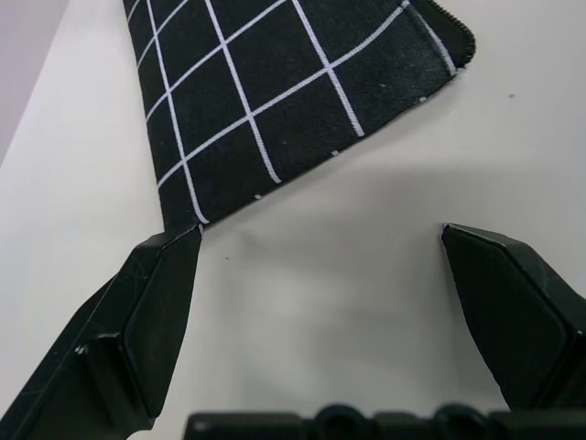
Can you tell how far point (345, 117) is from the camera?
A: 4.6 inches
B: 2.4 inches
A
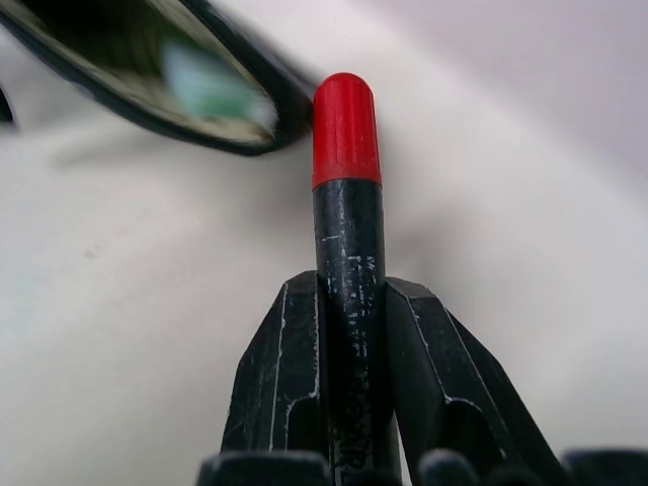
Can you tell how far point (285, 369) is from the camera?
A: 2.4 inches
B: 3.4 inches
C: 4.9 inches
A
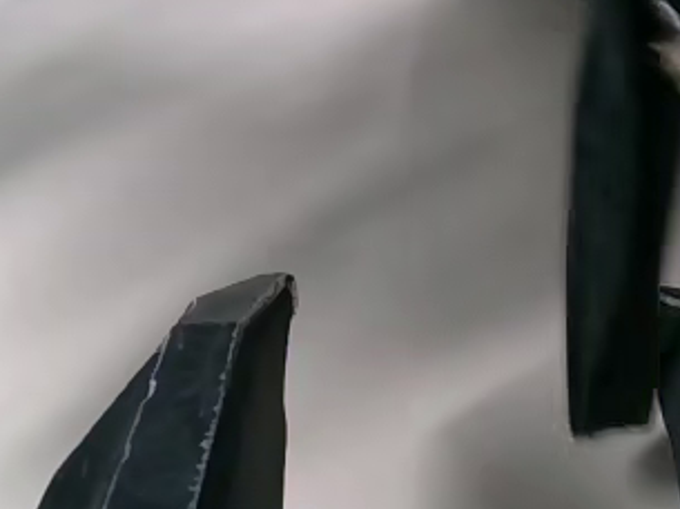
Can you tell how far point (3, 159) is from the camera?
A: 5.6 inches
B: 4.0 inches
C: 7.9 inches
C
